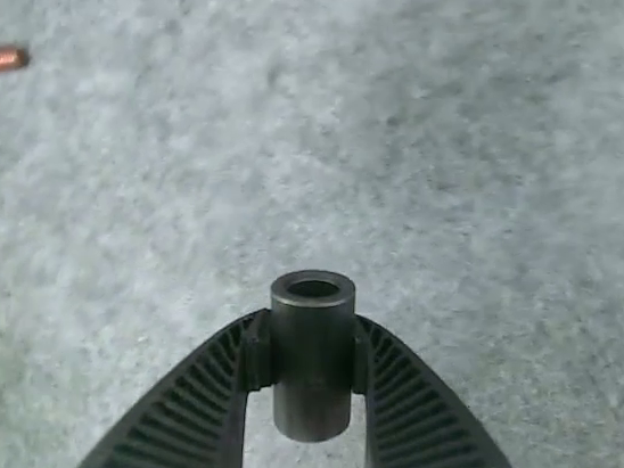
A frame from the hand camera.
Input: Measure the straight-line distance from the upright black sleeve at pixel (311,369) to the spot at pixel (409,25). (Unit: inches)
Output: Estimated: 5.7 in.
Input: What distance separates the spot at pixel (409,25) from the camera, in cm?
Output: Its depth is about 20.1 cm.
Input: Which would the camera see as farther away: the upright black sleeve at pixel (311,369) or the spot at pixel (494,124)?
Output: My answer is the spot at pixel (494,124).
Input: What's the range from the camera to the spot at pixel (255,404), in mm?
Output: Around 218 mm.
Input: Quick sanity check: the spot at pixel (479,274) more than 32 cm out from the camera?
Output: No.
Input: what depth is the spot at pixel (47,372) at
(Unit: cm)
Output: Depth: 24.0 cm.
